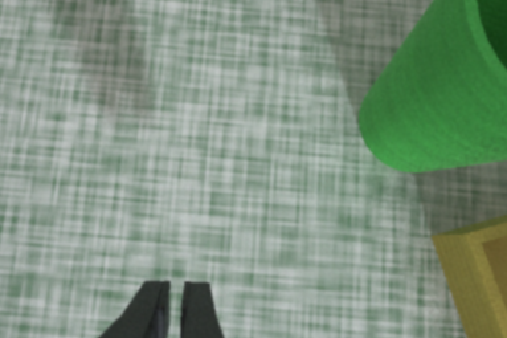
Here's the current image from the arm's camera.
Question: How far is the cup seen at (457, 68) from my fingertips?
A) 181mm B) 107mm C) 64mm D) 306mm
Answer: B

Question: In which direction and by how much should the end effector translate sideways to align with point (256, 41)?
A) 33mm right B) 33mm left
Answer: A

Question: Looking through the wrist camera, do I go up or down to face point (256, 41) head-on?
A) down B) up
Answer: B

